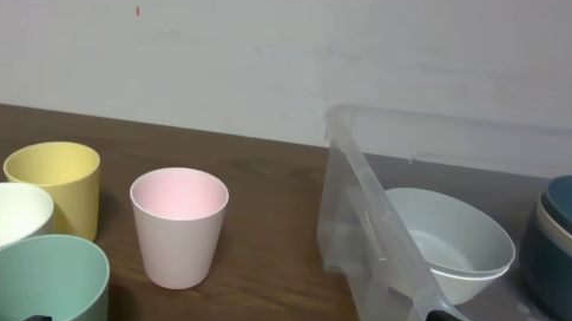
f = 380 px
What's the grasp width for the pink cup near column 178, row 225? [cm] About 6.6 centimeters across.
Determine the length of the pink cup near column 178, row 225. [cm] It measures roughly 10.4 centimeters.
